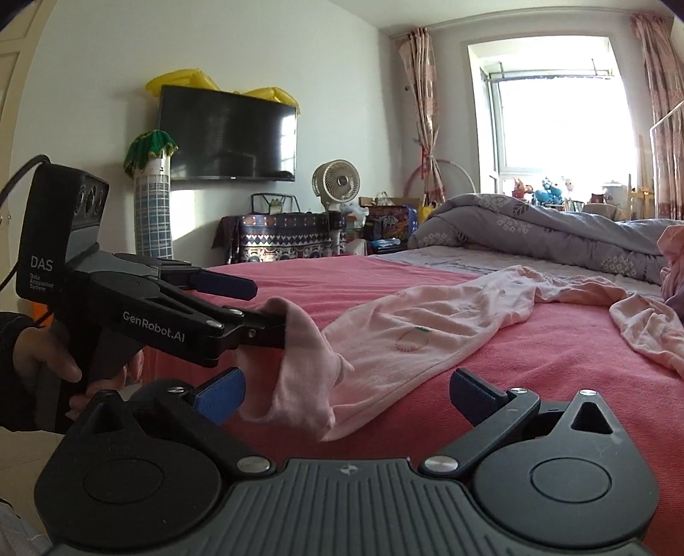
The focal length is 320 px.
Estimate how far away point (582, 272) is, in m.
0.821
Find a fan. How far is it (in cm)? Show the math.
Position in the image: (336, 182)
Opposite edges: (317, 196), (356, 169)
Apparent size = sqrt((356 - 317)^2 + (196 - 169)^2) = 47 px
Actual size: about 27.8 cm
Distance = focal length * actual size / apparent size = 320 * 27.8 / 47 = 189.3 cm
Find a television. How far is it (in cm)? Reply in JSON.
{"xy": [226, 136], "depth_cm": 150.3}
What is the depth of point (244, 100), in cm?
151.1
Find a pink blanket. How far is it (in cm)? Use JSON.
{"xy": [566, 350], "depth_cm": 27.1}
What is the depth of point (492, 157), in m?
2.880
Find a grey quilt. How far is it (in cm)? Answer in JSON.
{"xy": [507, 224], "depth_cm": 110.7}
